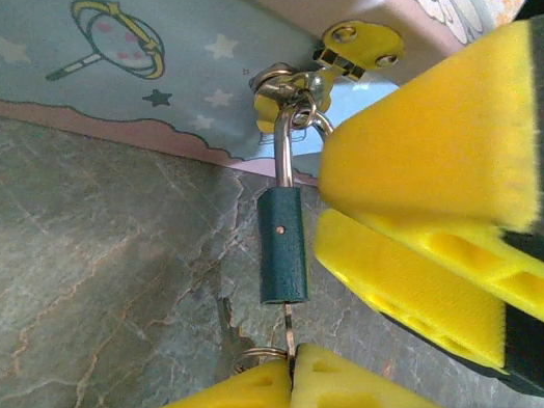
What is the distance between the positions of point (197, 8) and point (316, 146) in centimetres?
6.6

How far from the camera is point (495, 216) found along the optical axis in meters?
0.05

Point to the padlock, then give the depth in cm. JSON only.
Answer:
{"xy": [283, 247], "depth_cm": 9.3}

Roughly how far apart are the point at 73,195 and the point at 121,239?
0.02 m

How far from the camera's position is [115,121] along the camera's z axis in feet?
0.34

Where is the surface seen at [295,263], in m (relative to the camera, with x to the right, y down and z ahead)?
(0.005, 0.013, 0.092)

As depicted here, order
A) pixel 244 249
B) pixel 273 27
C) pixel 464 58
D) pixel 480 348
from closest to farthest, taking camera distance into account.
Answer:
pixel 464 58 → pixel 273 27 → pixel 480 348 → pixel 244 249

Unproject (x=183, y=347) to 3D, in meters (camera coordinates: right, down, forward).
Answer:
(-0.023, 0.037, 0.105)

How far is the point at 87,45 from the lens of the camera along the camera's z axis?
81 millimetres

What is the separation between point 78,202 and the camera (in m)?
0.10

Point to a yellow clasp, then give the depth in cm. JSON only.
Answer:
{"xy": [359, 44], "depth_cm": 8.5}

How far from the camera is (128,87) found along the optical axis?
0.308 feet

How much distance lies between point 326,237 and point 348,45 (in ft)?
0.18

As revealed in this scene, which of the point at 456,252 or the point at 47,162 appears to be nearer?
the point at 456,252

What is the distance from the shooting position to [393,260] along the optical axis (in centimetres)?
11.3

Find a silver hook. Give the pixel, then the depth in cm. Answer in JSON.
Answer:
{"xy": [283, 145], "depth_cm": 9.9}

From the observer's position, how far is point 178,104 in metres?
0.10

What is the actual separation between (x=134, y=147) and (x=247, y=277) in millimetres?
51

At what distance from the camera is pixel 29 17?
7.4 centimetres

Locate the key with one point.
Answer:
(290, 331)

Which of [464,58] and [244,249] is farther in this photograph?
[244,249]
